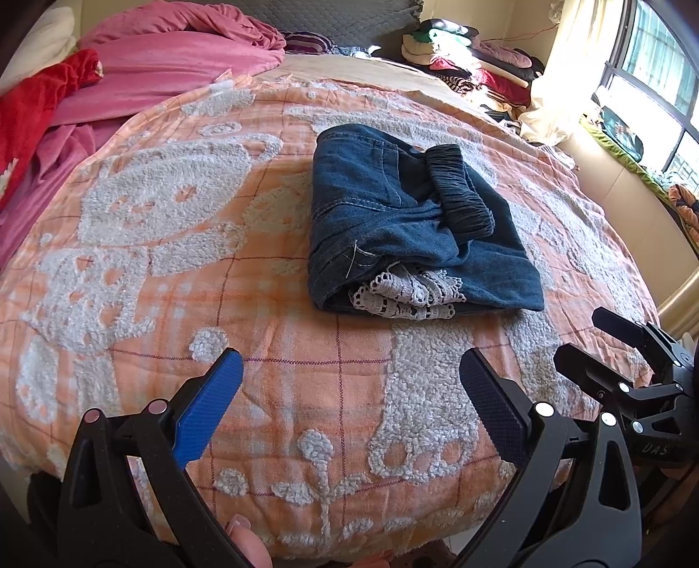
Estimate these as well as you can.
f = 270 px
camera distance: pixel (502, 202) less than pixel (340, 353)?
No.
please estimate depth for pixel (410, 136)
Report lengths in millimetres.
371 mm.
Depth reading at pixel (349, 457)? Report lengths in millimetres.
122 mm.
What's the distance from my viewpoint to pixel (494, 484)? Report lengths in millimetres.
119 mm.
